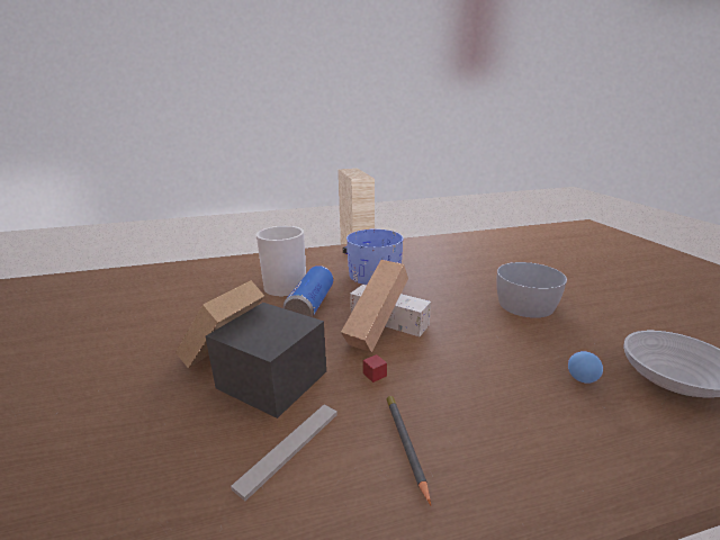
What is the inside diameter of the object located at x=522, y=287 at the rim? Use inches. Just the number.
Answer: 4.3
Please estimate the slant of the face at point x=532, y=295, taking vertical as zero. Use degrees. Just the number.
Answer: 4
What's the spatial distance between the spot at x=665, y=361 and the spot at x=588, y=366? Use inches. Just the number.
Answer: 5.6
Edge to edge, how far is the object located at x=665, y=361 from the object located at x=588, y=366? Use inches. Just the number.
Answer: 1.5
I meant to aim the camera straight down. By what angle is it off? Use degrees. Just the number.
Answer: 67
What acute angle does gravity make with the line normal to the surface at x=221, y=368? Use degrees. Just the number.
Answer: 90
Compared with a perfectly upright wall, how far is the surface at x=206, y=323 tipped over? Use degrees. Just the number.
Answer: 0
